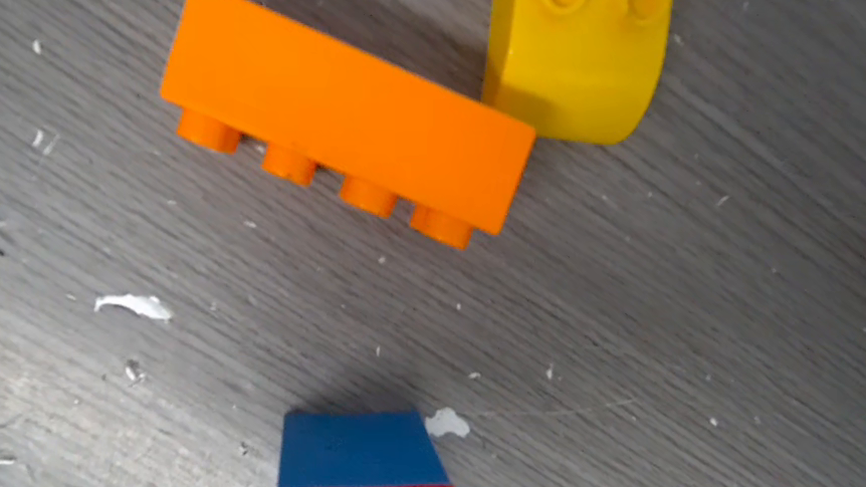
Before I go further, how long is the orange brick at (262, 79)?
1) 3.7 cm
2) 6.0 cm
2
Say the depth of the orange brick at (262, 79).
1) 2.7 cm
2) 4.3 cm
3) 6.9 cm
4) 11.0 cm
4
